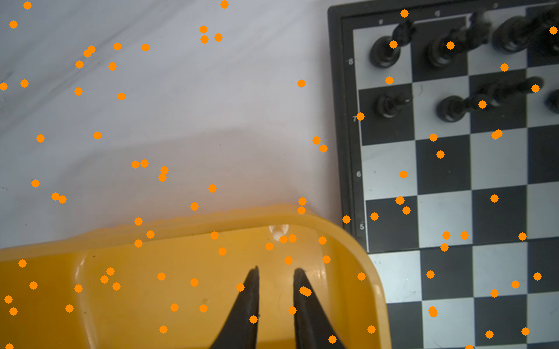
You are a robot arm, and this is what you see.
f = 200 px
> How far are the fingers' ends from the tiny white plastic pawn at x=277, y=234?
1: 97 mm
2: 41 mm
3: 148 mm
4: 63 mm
4
